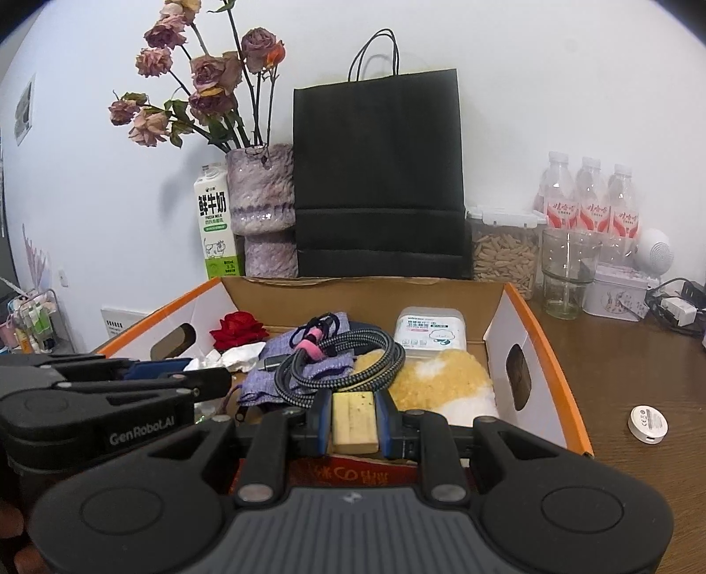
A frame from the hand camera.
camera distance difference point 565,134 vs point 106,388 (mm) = 285
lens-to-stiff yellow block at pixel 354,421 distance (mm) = 119
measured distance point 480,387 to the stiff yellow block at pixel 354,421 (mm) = 99
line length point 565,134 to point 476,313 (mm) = 372
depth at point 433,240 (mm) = 433
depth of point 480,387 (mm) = 183
